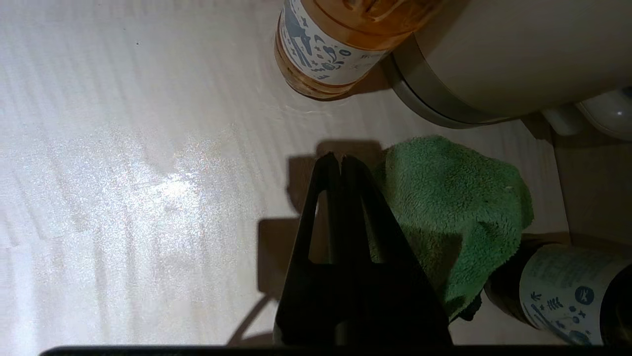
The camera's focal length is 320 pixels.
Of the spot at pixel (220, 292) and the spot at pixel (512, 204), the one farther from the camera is the spot at pixel (220, 292).
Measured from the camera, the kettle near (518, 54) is 15.3cm away.
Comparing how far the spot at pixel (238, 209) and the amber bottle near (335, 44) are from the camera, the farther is the spot at pixel (238, 209).
